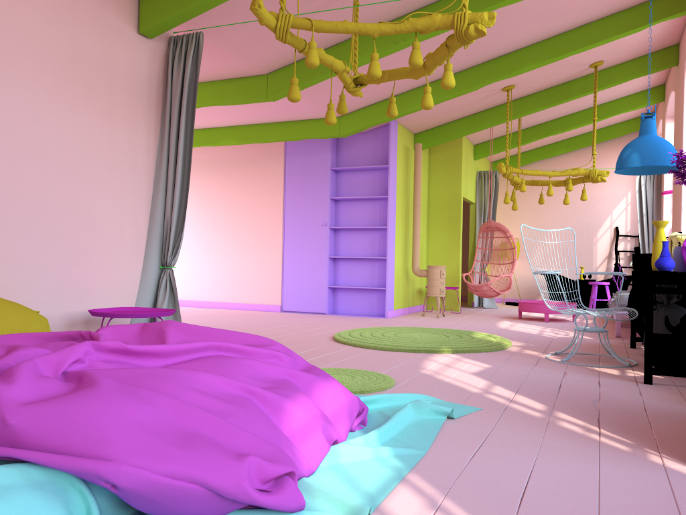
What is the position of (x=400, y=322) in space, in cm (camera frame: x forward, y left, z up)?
(854, -83, -83)

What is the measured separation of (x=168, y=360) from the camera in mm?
2520

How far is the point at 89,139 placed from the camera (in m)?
4.41

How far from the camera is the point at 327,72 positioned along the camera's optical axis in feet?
21.0

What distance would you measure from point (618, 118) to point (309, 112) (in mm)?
7332

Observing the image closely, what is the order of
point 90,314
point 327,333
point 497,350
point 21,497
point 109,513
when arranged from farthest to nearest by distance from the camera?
point 327,333 > point 497,350 > point 90,314 > point 109,513 > point 21,497

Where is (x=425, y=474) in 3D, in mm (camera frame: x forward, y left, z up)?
(2326, -321, -822)

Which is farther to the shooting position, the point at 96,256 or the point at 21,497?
the point at 96,256

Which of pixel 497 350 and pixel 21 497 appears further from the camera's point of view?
pixel 497 350

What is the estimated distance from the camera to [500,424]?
121 inches

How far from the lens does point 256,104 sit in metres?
7.96

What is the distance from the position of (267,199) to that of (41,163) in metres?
5.96

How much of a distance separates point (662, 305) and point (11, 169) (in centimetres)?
557

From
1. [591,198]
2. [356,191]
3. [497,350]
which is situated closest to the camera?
[497,350]

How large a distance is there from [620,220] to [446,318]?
5.84 metres

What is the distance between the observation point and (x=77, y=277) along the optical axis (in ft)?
14.2

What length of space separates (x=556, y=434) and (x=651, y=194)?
933 cm

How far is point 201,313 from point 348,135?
11.6 feet

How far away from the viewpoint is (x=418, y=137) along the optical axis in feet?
33.4

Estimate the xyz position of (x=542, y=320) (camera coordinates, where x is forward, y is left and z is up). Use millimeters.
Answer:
(9414, -3158, -884)

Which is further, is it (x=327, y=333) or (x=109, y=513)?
(x=327, y=333)

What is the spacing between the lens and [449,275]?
10.9 meters

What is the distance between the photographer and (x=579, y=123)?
11.0 metres
